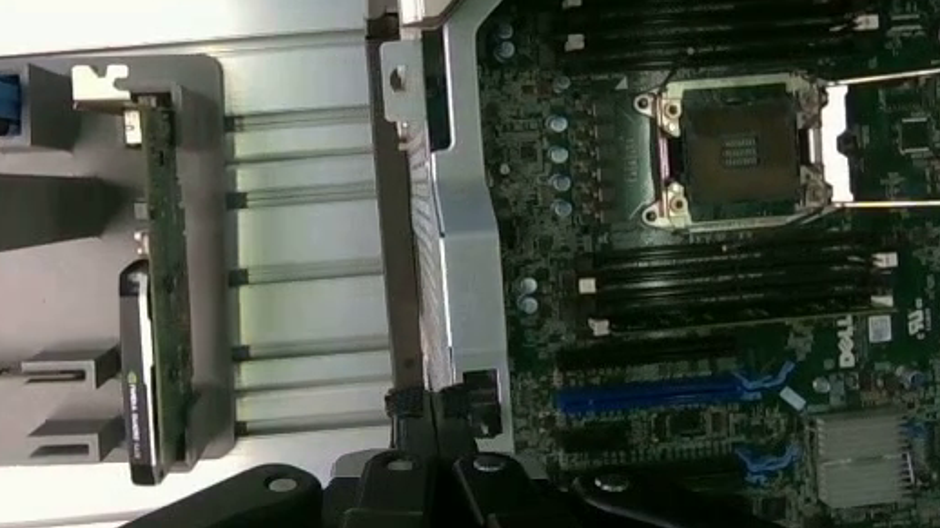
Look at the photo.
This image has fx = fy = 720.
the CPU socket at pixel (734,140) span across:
0.08m
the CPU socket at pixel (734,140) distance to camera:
0.35m
